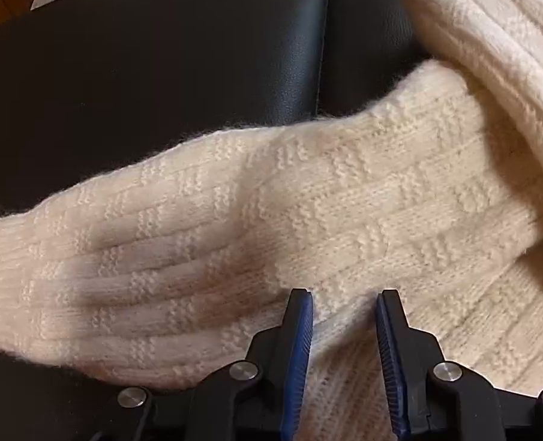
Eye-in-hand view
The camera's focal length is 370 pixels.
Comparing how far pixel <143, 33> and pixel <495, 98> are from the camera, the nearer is pixel <495, 98>.
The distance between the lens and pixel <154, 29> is 0.264 meters.
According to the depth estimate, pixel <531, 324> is 0.104 meters from the camera.
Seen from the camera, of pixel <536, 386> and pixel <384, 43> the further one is pixel <384, 43>.
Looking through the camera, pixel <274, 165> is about 0.140 meters away.
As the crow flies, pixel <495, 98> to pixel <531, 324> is 0.087 meters.
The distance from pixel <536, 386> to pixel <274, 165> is 0.129 meters.
